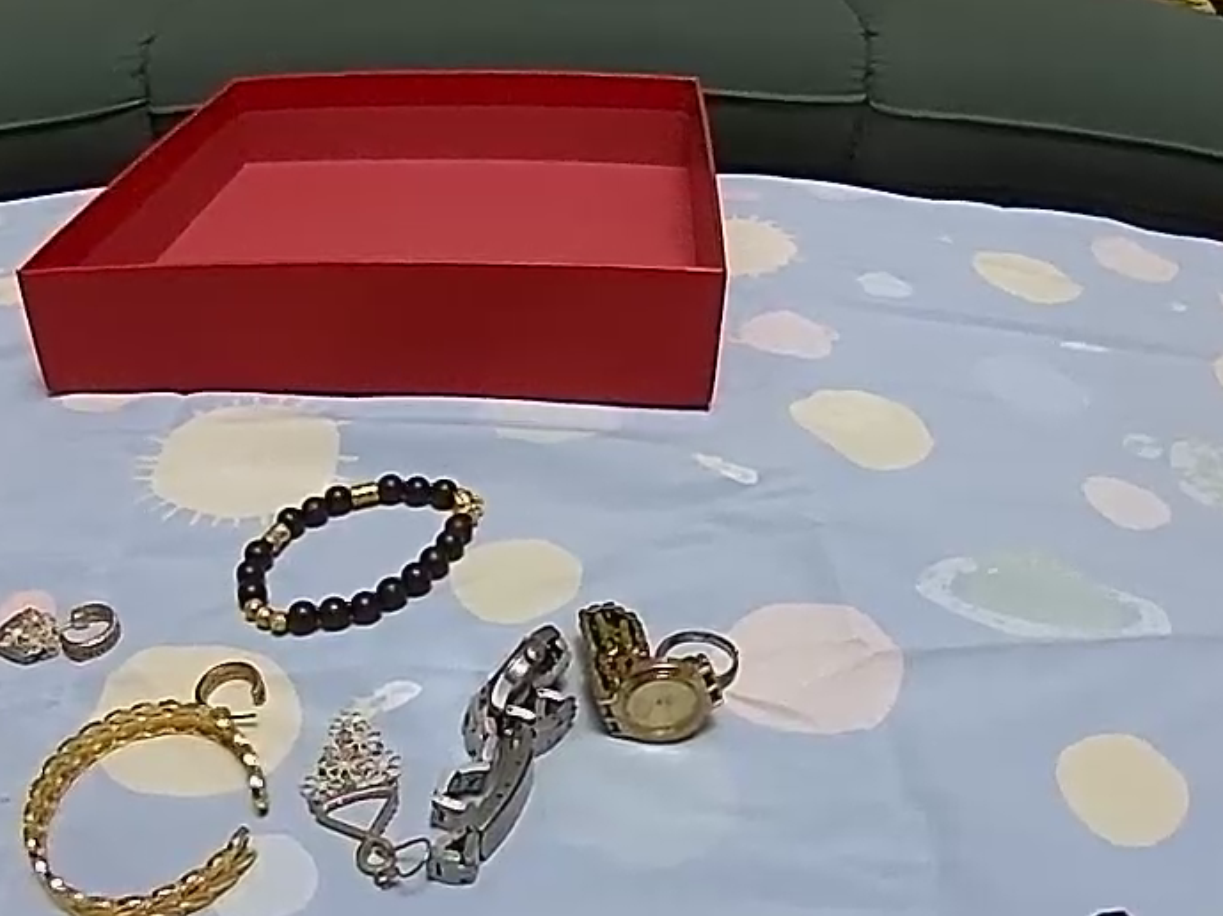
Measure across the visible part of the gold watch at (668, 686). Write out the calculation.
True size ~ 3.4 cm
Endpoints: (583, 659), (718, 703)
Apparent size = sqrt((718 - 583)**2 + (703 - 659)**2) = 142 px
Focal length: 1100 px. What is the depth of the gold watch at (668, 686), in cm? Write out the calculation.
Distance from the camera = focal length * true size / apparent size = 1100 * 3.4 / 142 = 26.3 cm
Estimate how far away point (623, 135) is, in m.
0.515
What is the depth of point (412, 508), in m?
0.311
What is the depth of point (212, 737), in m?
0.244
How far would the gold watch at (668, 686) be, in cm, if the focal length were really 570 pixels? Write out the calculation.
Distance from the camera = focal length * true size / apparent size = 570 * 3.4 / 142 = 13.6 cm
